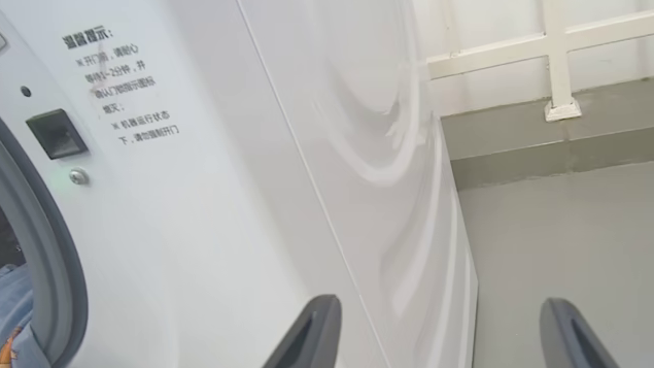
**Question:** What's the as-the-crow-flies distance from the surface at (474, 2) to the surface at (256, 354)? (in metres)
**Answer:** 0.815

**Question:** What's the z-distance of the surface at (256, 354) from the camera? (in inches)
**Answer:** 11.2

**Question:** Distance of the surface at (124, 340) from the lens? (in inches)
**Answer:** 13.5

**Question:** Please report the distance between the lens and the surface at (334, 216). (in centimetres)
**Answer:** 29.5

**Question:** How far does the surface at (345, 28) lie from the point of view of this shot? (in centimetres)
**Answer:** 35.7

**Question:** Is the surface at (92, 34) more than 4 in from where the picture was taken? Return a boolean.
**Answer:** true

